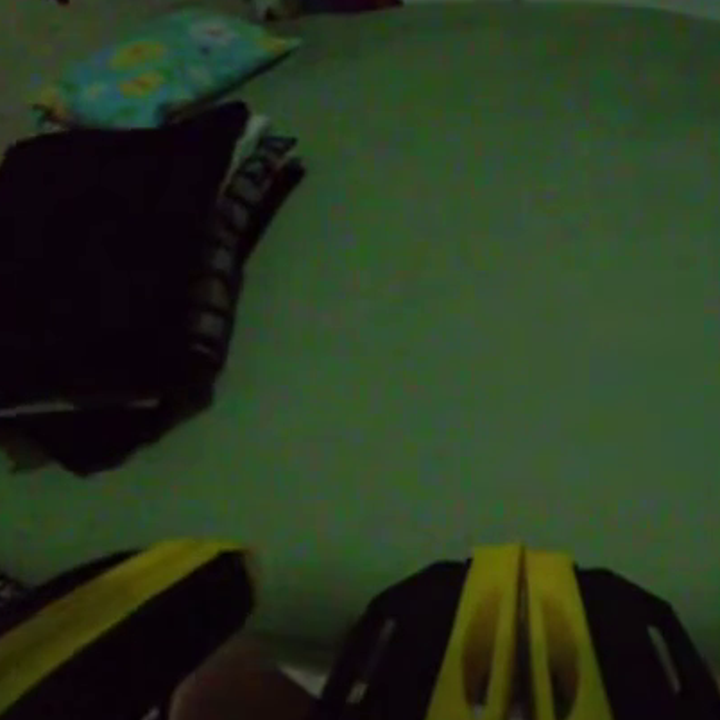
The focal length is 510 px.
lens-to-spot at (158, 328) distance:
67.7 cm
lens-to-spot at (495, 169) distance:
84.9 cm
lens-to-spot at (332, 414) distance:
61.0 cm
